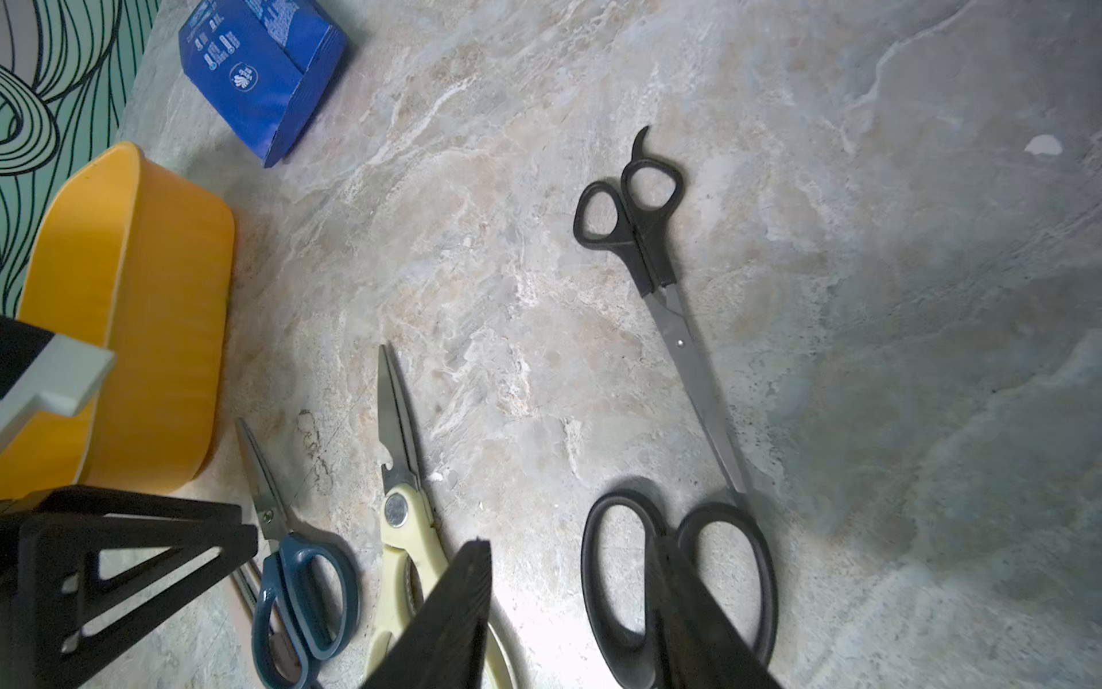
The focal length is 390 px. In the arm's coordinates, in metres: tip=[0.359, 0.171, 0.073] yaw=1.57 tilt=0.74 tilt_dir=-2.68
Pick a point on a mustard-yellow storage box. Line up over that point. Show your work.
Mustard-yellow storage box: at (155, 311)
Where the gripper would land: (623, 507)
Error right in the picture ≈ -0.304 m
Error up in the picture ≈ 0.095 m
Picture right, in the arm's axes = (cos(yaw), sin(yaw)) = (cos(1.57), sin(1.57)) = (0.001, 1.000)
Picture up, in the arm's axes = (-sin(yaw), cos(yaw)) = (-1.000, 0.001)
Move = error right × picture right + error up × picture up = -0.304 × (0.001, 1.000) + 0.095 × (-1.000, 0.001) = (-0.095, -0.304) m
New position = tip + move = (0.359, 0.171) + (-0.095, -0.304) = (0.264, -0.133) m
Length of the move = √((-0.095)² + (-0.304)²) = 0.318 m
Already lined up (within 0.02 m)? 0.318 ≥ 0.02, so no
